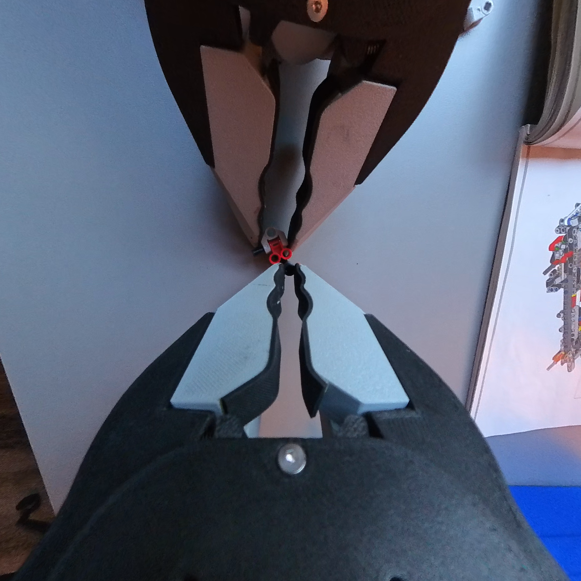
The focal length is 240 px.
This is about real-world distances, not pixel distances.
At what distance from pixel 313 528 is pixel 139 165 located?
7.27 inches

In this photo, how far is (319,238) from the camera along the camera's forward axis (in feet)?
0.573

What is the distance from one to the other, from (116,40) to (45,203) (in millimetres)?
99

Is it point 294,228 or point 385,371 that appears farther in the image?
point 294,228

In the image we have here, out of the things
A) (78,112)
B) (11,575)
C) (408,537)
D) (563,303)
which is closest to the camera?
(408,537)

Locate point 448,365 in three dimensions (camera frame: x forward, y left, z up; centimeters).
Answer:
(21.9, -14.2, -6.8)

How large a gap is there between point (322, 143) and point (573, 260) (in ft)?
0.815

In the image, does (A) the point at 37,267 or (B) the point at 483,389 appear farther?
(B) the point at 483,389

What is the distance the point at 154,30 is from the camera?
7.2 centimetres

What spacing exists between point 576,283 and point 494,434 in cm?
15.9

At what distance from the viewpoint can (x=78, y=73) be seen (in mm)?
134

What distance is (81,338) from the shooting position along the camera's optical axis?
0.552 feet

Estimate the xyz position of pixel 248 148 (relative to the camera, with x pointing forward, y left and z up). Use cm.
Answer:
(10.1, 1.7, 5.9)

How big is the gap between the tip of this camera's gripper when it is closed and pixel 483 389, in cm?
22.0

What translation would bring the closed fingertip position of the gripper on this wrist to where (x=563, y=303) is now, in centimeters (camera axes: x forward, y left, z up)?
(6.1, -24.1, -2.6)

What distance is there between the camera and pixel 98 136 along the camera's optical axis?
0.465 feet

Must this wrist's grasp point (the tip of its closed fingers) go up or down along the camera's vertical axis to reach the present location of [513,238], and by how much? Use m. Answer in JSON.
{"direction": "up", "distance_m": 0.027}

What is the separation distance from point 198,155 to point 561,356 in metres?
0.354

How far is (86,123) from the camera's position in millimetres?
139

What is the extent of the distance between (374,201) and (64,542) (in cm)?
19.6

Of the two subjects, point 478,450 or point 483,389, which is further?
point 483,389

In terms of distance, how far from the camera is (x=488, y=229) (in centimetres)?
19.1

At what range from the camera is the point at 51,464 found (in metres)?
0.187

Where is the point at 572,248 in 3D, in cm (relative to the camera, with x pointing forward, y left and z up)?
(20.0, -23.1, 3.5)

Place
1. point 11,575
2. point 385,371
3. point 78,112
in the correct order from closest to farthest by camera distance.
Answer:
point 385,371, point 78,112, point 11,575

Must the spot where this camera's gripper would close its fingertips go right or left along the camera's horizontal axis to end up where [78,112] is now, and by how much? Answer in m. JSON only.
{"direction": "left", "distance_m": 0.119}

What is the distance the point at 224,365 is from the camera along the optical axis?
74 millimetres
